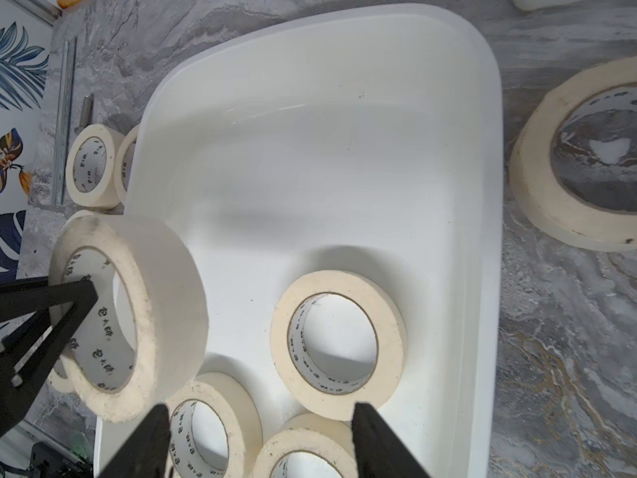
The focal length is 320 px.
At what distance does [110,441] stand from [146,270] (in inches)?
10.73

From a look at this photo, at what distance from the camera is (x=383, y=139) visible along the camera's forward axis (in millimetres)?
328

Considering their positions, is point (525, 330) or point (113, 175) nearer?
point (525, 330)

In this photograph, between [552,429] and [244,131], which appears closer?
[552,429]

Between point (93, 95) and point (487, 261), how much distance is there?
1.996 ft

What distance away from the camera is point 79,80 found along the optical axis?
0.52m

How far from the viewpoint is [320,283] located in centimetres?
29.3

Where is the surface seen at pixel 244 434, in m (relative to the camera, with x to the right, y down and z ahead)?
(-0.073, 0.176, 0.305)

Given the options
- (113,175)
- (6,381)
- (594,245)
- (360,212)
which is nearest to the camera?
(6,381)

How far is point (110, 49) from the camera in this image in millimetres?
495

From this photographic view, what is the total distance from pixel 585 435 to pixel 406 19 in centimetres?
30.2

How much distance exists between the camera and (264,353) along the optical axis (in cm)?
33.9

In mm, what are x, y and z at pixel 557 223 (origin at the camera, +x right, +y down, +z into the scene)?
(158, -10, 251)

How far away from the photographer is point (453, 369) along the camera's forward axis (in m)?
0.28

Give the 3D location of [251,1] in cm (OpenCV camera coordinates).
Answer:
(-8.9, -28.6, 40.9)

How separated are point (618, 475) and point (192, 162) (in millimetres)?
460

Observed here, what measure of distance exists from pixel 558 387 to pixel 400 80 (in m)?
0.26

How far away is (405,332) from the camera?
290 mm

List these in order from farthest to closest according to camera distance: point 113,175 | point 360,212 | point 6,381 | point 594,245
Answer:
1. point 113,175
2. point 360,212
3. point 594,245
4. point 6,381

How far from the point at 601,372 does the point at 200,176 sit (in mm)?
405

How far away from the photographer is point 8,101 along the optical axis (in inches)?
21.92

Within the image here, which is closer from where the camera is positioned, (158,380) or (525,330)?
(158,380)

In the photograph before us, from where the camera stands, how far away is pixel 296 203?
0.35m
